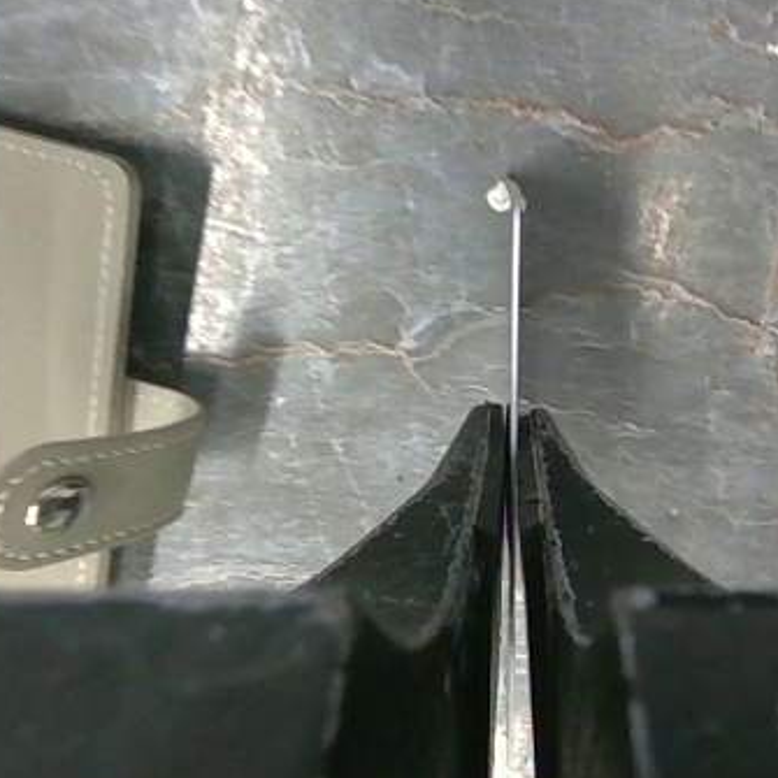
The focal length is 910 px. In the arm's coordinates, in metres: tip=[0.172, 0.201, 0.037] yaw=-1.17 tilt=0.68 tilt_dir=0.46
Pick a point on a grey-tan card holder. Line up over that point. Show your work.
Grey-tan card holder: at (42, 460)
Going straight down, the gripper lands at: (515, 382)
Offset right in the image ≈ -0.069 m
Offset up in the image ≈ 0.001 m
Image right, in the arm's axes = (cos(yaw), sin(yaw)) = (cos(-1.17), sin(-1.17)) = (0.390, -0.921)
Image up, in the arm's axes = (-sin(yaw), cos(yaw)) = (0.921, 0.390)
Move = offset right × image right + offset up × image up = -0.069 × (0.390, -0.921) + 0.001 × (0.921, 0.390) = (-0.026, 0.064) m
Goal = tip + move = (0.172, 0.201) + (-0.026, 0.064) = (0.146, 0.265) m
Distance to move = √((-0.026)² + 0.064²) = 0.069 m
Lined up already (within 0.02 m)? 0.069 ≥ 0.02, so no
